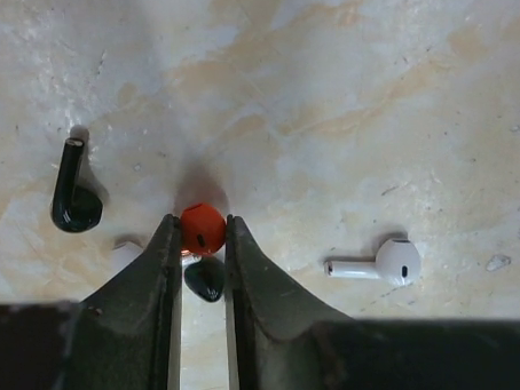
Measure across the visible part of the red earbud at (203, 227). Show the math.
Actual span ≈ 1.7 cm
Edges: (203, 203), (203, 255)
Span in the image = 255 - 203 = 52 px
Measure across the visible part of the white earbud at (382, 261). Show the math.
Actual span ≈ 3.3 cm
Edges: (324, 261), (420, 261)
Span in the image = 420 - 324 = 96 px
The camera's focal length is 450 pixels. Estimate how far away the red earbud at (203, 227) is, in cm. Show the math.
Depth = focal length × actual span / span in the image = 450 × 1.7 / 52 = 14.7 cm
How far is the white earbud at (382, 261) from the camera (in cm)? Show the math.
Depth = focal length × actual span / span in the image = 450 × 3.3 / 96 = 15.5 cm
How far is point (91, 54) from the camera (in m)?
0.122
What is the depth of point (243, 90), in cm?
12.8
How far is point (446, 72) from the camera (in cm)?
12.5
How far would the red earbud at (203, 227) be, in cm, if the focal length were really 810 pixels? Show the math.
Depth = focal length × actual span / span in the image = 810 × 1.7 / 52 = 26.5 cm
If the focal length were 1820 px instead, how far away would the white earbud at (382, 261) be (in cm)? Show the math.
Depth = focal length × actual span / span in the image = 1820 × 3.3 / 96 = 62.6 cm
